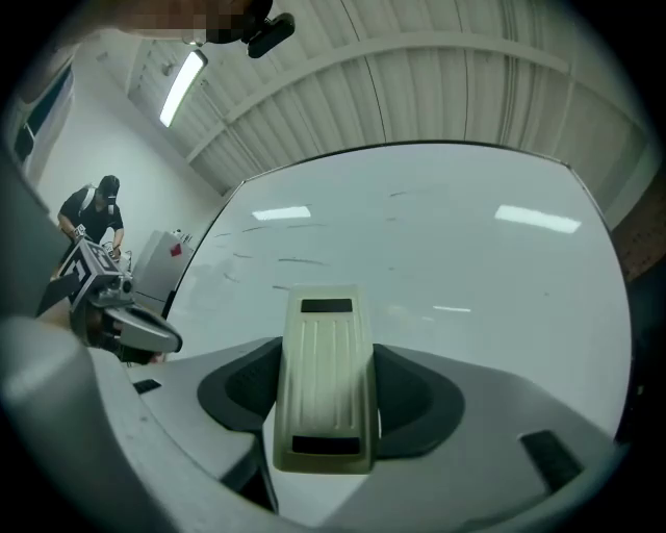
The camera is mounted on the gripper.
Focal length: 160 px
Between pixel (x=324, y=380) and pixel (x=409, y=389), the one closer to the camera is pixel (x=409, y=389).
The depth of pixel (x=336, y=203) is 0.30 m.
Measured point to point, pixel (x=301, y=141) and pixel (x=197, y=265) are 1.63 m apart.
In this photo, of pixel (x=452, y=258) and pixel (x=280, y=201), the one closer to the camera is pixel (x=452, y=258).
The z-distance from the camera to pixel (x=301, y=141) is 1.39 m.
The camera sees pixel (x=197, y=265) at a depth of 0.44 m.
